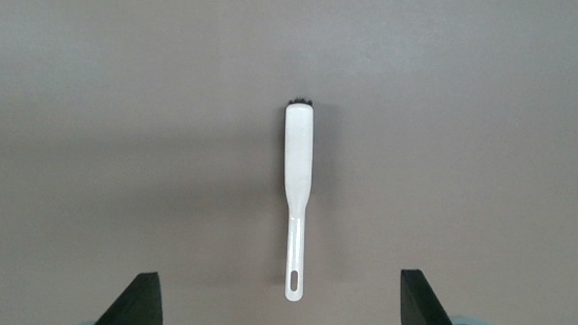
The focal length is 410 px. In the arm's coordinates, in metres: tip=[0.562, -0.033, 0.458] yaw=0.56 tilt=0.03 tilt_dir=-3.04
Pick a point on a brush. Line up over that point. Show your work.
Brush: at (298, 179)
Spot straight below the gripper: (304, 142)
Gap right in the image ~ -0.010 m
Gap up in the image ~ -0.054 m
Image right, in the arm's axes = (cos(yaw), sin(yaw)) = (cos(0.56), sin(0.56)) = (0.847, 0.531)
Image up, in the arm's axes = (-sin(yaw), cos(yaw)) = (-0.531, 0.847)
Move = gap right * image right + gap up * image up = -0.010 * (0.847, 0.531) + (-0.054) * (-0.531, 0.847) = (0.020, -0.051) m
Goal = tip + move = (0.562, -0.033) + (0.020, -0.051) = (0.582, -0.084) m
Distance to move = sqrt(0.020**2 + (-0.051)**2) = 0.055 m
Already lined up (within 0.02 m)? 0.055 >= 0.02, so no
